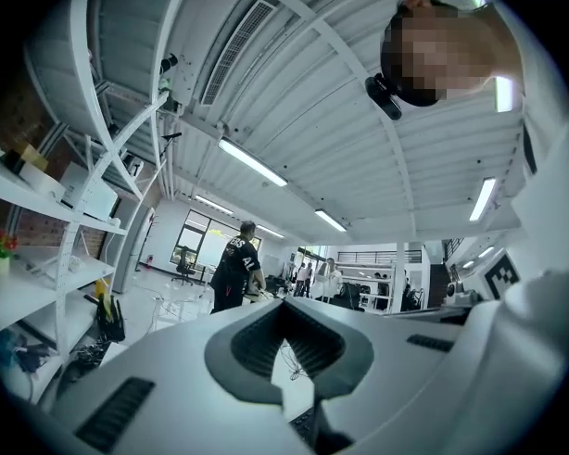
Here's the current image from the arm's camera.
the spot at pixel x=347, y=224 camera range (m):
3.94
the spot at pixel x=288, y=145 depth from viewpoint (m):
2.01
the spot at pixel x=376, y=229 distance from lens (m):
3.82
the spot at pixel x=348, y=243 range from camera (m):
4.42
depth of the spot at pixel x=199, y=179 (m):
3.00
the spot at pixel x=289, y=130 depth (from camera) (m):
1.75
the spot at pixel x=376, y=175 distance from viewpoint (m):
2.10
